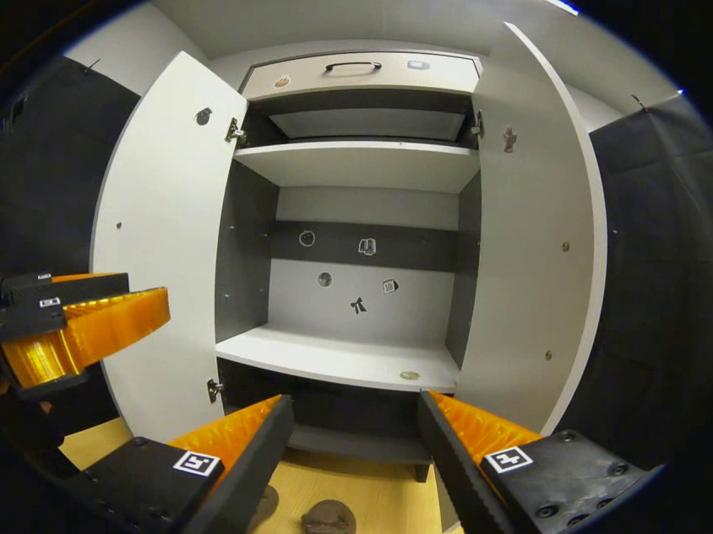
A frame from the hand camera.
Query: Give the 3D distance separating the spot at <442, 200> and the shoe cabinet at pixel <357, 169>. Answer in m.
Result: Just about 0.249 m.
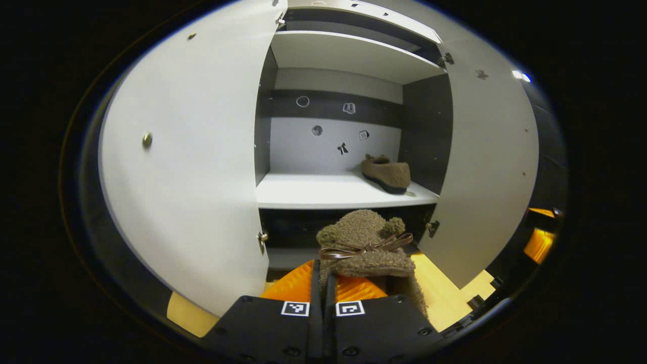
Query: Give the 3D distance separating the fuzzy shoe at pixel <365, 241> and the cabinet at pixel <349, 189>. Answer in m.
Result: Just about 0.280 m.
